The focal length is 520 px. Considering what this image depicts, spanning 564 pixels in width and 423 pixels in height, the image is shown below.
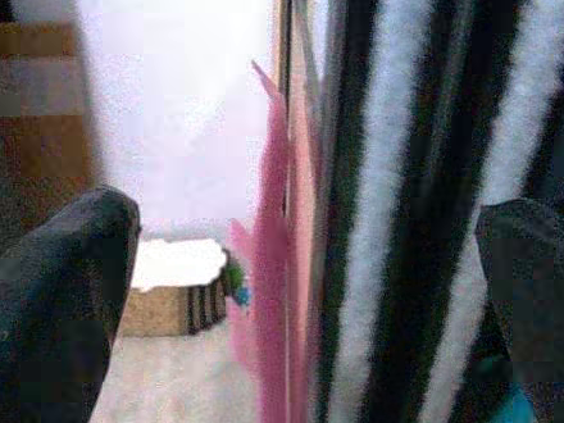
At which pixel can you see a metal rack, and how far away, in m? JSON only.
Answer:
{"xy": [419, 146], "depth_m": 0.121}

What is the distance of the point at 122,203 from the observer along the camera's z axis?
9.3 cm

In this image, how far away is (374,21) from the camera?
0.11 meters

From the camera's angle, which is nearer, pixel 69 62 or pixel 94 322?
pixel 94 322

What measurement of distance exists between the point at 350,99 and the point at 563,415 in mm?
75

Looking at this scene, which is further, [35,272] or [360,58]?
[360,58]

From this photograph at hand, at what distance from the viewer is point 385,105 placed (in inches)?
4.65

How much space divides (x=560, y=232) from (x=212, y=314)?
1.04m

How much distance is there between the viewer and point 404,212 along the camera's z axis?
0.429 feet

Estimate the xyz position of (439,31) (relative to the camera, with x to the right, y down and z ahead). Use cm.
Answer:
(3.2, -3.7, 10.8)

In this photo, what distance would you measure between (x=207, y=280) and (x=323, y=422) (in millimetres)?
935

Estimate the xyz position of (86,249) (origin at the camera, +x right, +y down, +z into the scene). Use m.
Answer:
(-0.028, 0.005, 0.074)

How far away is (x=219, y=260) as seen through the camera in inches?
44.74

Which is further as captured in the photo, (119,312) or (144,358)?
(144,358)

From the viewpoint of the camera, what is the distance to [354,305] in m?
0.15

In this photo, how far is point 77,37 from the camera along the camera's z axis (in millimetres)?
967

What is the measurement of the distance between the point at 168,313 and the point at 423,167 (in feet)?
3.24

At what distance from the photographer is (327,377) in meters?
0.17
